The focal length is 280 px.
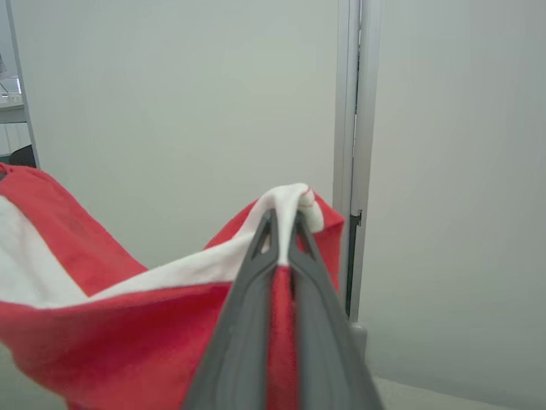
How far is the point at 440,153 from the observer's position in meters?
0.457

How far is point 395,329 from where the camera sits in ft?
1.910

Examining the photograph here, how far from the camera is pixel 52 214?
0.562 feet

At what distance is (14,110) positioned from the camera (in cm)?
108.8

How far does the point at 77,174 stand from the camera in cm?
87.5

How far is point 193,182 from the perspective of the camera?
691 millimetres

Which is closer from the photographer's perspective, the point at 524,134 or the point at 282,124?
the point at 524,134

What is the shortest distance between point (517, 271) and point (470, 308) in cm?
10.9

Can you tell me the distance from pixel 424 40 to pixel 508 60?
0.416 feet

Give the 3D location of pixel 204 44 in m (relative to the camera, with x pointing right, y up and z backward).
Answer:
(-0.144, 0.338, -0.581)

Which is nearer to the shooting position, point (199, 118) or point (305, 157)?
point (305, 157)

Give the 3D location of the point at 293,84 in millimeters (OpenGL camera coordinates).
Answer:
(40, 232, -528)

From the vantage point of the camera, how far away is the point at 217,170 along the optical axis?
0.653 meters

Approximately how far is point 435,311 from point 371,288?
0.422 ft

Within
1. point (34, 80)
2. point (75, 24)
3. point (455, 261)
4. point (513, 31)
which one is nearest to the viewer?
point (513, 31)

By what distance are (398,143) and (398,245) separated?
7.72 inches

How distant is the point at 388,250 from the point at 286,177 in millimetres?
254

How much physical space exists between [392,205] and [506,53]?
28.9 cm

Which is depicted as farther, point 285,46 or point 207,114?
point 207,114

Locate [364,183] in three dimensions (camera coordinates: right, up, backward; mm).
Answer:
(176, 42, -527)

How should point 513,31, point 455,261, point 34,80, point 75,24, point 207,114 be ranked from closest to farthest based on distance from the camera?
point 513,31, point 455,261, point 207,114, point 75,24, point 34,80

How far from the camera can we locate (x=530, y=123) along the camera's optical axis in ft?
1.291

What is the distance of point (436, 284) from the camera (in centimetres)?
51.9
